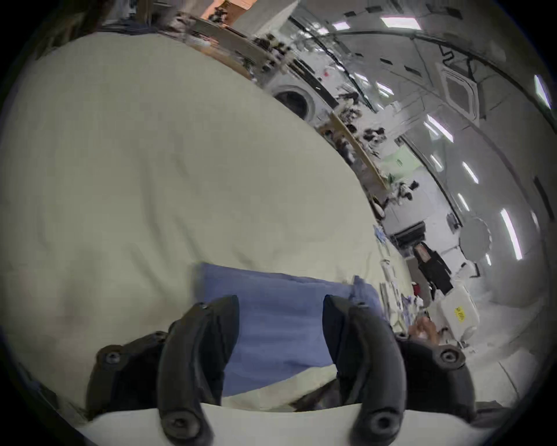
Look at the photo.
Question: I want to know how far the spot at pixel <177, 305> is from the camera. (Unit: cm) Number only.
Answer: 12

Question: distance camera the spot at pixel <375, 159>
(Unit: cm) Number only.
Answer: 442

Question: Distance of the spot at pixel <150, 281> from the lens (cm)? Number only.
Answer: 11

